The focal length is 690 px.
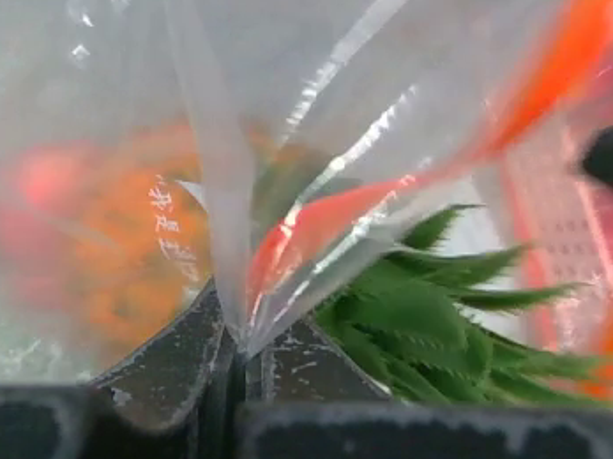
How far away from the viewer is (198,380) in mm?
83

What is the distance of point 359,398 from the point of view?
0.08 meters

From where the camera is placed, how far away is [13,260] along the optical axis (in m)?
0.40

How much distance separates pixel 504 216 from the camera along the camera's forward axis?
480mm

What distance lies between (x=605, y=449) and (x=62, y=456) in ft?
0.09

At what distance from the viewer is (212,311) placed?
0.11 m

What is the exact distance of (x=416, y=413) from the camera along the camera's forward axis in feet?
0.11

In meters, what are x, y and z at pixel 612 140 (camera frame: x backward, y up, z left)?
(-0.204, 0.026, -0.090)

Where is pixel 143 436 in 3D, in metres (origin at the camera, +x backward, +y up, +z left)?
(-0.042, -0.012, 0.010)

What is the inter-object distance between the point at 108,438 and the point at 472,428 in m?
0.02

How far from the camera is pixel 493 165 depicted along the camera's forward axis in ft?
1.58

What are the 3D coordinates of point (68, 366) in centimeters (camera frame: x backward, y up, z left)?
(-40.5, -8.0, 13.9)

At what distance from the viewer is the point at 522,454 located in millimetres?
33

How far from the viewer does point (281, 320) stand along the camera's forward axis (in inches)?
4.11
